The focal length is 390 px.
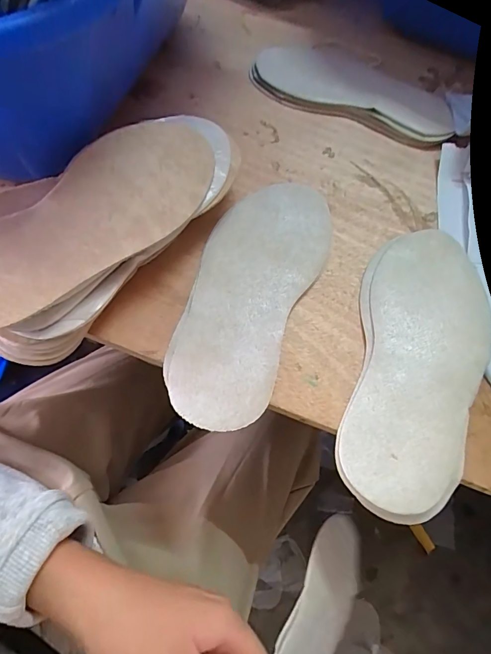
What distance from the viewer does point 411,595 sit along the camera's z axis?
2.710 ft

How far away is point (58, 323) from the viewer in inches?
11.14

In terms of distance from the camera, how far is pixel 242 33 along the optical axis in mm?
514

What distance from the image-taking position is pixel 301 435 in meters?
0.498

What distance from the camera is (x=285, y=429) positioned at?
1.600 ft

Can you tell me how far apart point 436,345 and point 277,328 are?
122 mm

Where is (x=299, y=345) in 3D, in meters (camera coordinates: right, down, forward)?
(0.044, 0.015, 0.316)

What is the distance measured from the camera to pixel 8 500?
0.233 metres

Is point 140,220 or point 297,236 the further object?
point 297,236

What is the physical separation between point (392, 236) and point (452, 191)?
87 millimetres

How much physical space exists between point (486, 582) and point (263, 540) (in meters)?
0.736

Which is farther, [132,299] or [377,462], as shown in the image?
[132,299]

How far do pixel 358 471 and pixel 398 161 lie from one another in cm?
32.0

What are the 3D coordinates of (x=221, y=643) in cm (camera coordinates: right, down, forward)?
(-1.3, 17.7, 22.0)

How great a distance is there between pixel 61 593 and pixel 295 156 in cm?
40.7

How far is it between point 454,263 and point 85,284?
1.003 feet

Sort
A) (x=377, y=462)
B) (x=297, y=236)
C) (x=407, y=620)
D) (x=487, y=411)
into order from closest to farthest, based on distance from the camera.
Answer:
(x=377, y=462)
(x=487, y=411)
(x=297, y=236)
(x=407, y=620)

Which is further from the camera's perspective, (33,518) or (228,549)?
(228,549)

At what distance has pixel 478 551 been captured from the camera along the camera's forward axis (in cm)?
87.8

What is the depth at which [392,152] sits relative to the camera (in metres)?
0.418

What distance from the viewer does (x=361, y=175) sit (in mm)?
409

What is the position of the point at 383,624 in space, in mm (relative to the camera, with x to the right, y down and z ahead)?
(278, 600, 792)

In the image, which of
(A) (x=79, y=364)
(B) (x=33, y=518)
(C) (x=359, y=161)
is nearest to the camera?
(B) (x=33, y=518)
